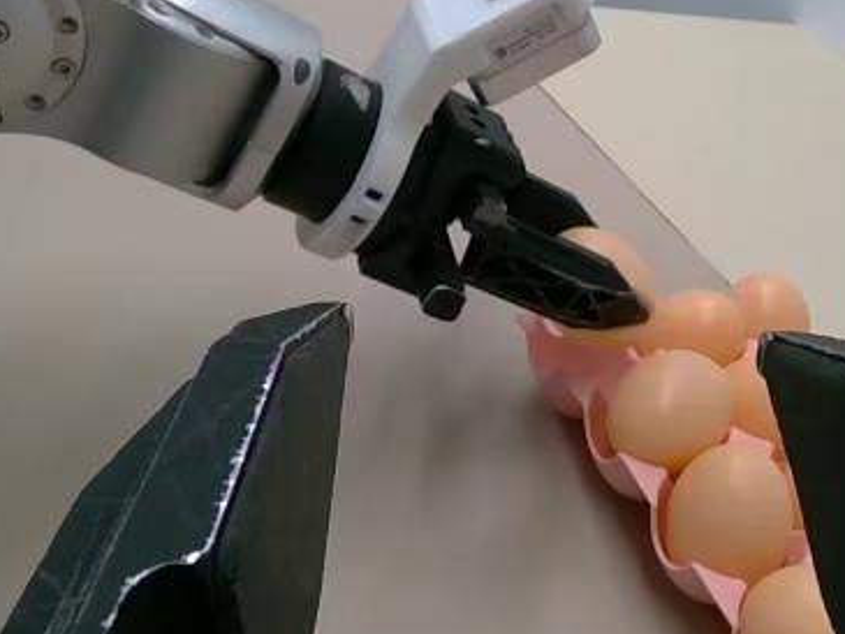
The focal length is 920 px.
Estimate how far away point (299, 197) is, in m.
0.27
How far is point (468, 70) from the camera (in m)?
0.25
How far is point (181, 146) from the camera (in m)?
0.25
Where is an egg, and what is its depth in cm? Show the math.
Position in the image: (670, 415)
Edges: (618, 388), (728, 429)
Span in pixels = sqrt((728 - 618)**2 + (429 - 388)**2) = 117 px
Actual span ~ 3.9 cm
Depth = focal length * actual span / span in pixels = 920 * 3.9 / 117 = 30.7 cm
